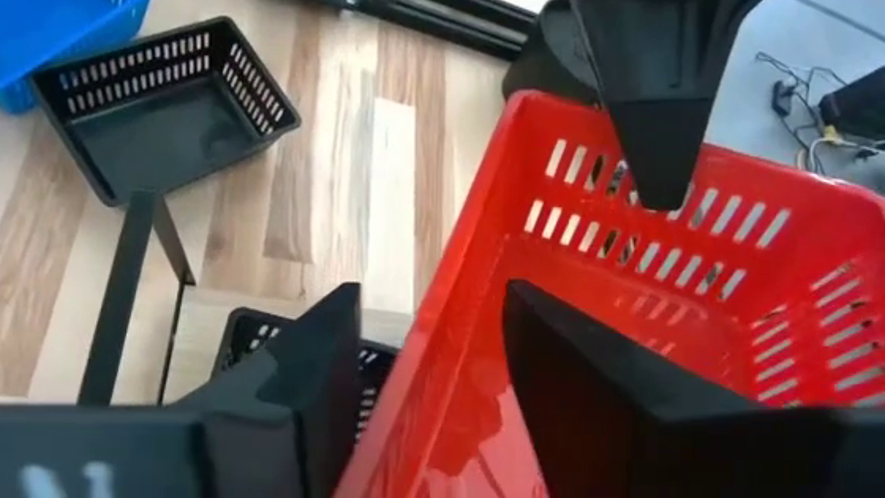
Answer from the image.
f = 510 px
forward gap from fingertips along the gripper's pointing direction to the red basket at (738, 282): 0.06 meters.
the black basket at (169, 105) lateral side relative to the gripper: Left.
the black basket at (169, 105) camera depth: 0.42 meters.
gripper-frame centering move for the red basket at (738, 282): Right: 0.11 meters, then down: 0.03 meters.
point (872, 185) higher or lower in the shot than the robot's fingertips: Higher.
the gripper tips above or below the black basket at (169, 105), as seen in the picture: Below.
